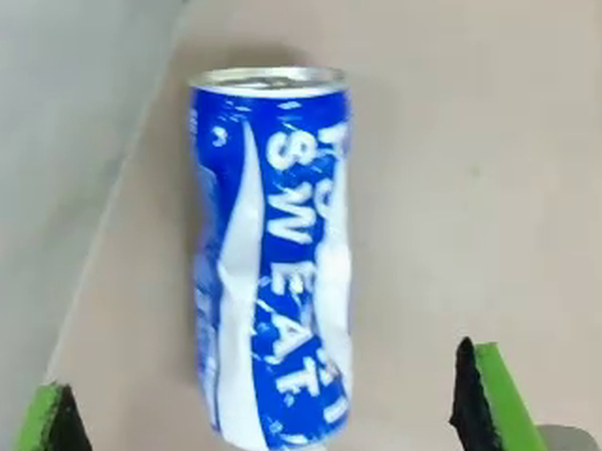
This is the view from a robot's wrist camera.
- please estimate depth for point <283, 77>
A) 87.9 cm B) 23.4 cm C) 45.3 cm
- B) 23.4 cm
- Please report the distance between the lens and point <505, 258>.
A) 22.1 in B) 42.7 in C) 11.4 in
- C) 11.4 in
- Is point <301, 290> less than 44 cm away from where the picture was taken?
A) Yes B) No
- A) Yes
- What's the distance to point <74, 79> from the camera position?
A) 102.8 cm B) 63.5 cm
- A) 102.8 cm
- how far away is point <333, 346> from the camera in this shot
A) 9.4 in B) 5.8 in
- A) 9.4 in
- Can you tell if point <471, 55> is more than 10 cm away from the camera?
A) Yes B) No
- A) Yes
